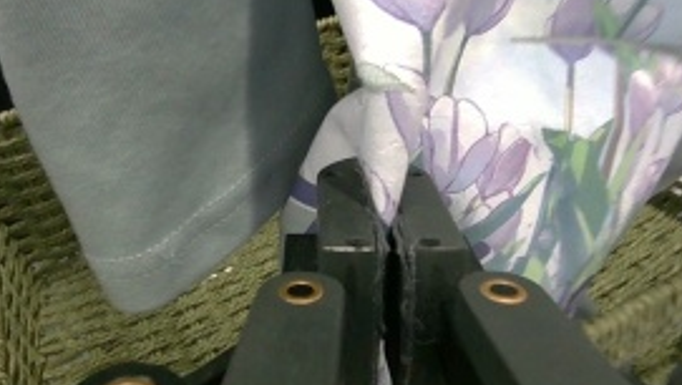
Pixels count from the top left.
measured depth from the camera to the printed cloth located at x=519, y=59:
10.7cm
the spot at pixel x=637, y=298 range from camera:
14.6cm
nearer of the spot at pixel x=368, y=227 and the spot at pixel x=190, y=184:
the spot at pixel x=368, y=227
